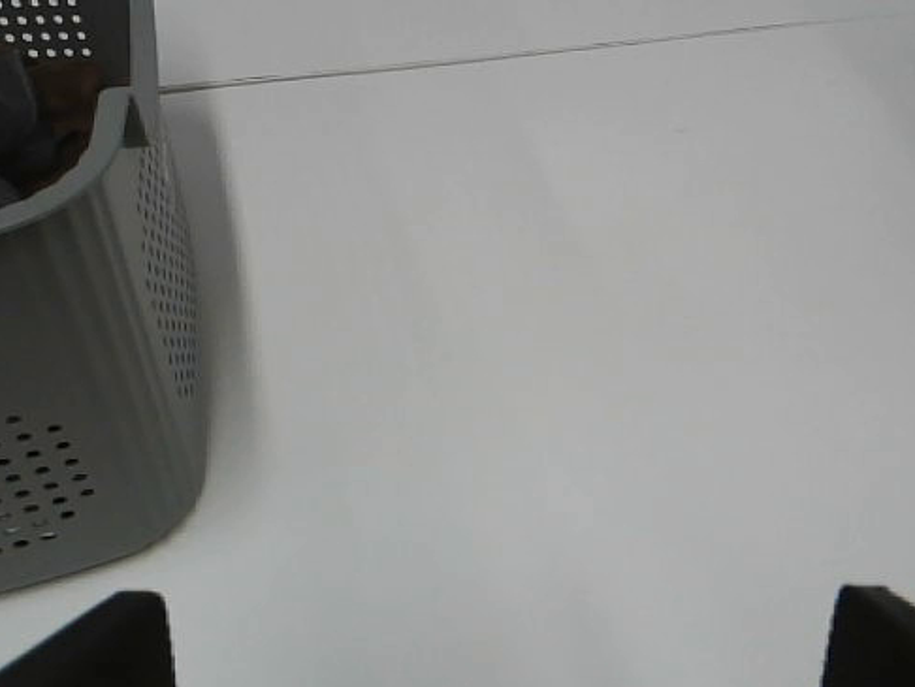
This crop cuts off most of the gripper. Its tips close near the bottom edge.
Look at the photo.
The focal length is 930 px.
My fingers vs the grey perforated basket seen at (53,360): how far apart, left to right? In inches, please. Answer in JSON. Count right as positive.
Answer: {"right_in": -5.8}
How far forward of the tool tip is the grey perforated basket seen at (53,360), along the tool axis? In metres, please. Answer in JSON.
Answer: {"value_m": 0.201}
